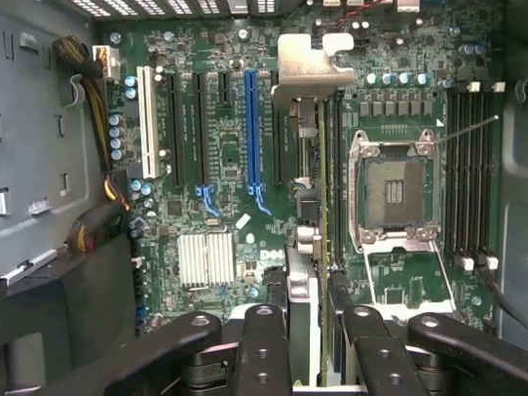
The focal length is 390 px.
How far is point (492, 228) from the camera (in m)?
0.33
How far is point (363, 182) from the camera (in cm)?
31.7
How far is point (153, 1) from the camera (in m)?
0.26
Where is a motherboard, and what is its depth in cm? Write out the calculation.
Pixel: (231, 188)
Opposite edges: (113, 158), (499, 155)
Size in the image = sqrt((499 - 113)^2 + (158 - 155)^2) = 386 px
Physical size ≈ 31.6 cm
Distance = focal length * physical size / size in the image = 390 * 31.6 / 386 = 31.9 cm
